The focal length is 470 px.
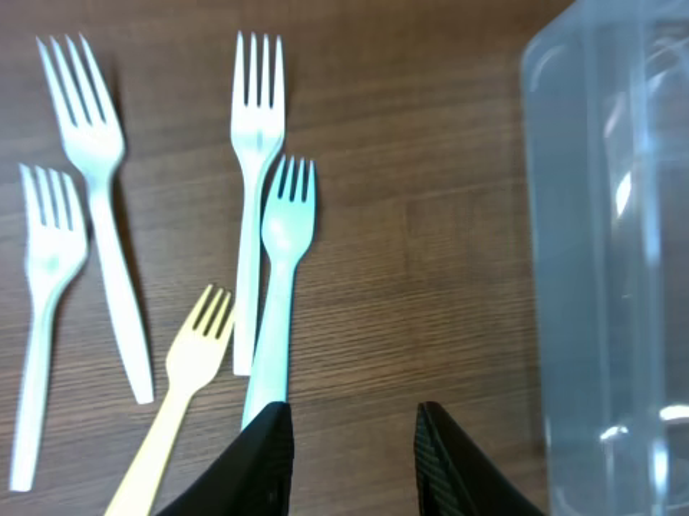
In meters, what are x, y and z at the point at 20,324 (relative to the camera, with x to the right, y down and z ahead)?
(-0.166, 0.034, 0.243)

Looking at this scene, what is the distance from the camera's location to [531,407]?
0.886ft

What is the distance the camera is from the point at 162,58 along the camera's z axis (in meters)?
0.238

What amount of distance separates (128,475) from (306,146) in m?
0.200

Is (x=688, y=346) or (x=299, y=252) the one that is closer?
(x=299, y=252)

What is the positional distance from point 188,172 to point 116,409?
0.132 metres

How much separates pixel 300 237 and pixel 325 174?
0.036 m

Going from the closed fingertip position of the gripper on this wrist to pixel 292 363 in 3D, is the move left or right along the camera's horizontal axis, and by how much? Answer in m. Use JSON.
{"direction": "left", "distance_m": 0.031}

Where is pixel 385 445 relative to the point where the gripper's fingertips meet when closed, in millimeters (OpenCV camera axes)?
(21, 73, 170)

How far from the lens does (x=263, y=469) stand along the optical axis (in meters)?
0.070

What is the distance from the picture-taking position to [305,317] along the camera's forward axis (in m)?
0.255

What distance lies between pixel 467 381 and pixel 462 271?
0.210 feet

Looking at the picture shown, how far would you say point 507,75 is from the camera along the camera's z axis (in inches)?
9.94

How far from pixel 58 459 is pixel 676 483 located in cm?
36.4

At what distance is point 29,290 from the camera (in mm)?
241

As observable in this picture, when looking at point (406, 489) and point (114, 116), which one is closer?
point (114, 116)

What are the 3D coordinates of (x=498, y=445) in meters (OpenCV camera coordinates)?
(0.091, 0.110, 0.270)

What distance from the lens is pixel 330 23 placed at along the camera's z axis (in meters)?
0.243

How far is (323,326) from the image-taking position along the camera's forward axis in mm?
256

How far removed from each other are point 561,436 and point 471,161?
17.2 cm

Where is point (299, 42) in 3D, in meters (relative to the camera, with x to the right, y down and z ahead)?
(-0.023, -0.112, 0.242)

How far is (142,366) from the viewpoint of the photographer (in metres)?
0.247

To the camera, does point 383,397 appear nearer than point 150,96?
No

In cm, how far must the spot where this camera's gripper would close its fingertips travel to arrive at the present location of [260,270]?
16.4

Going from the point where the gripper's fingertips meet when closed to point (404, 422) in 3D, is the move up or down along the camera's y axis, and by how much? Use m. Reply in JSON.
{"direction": "down", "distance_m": 0.060}
